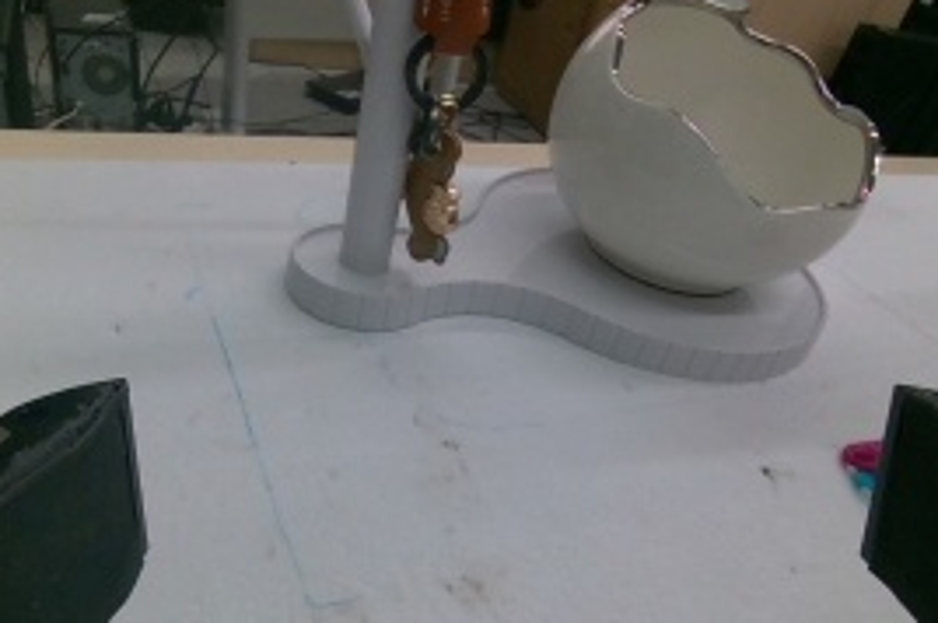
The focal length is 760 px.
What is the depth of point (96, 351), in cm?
25.2
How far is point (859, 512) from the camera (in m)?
0.260
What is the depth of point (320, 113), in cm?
218.6
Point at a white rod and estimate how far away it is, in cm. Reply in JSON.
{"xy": [379, 173], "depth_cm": 27.1}
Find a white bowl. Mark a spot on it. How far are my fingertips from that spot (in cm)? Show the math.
Where the fingertips would meet: pixel (492, 421), depth ≈ 11.4 cm
White bowl: pixel (712, 155), depth ≈ 27.0 cm
Ahead = object depth - fingertip depth = 27.0 - 11.4 = 15.6 cm
Right of the fingertips ≈ 9.2 cm
Down from the fingertips ≈ -8.4 cm
Straight-line distance = √(ahead² + right² + down²) = √(15.6² + 9.2² + (-8.4)²) = 20.0 cm
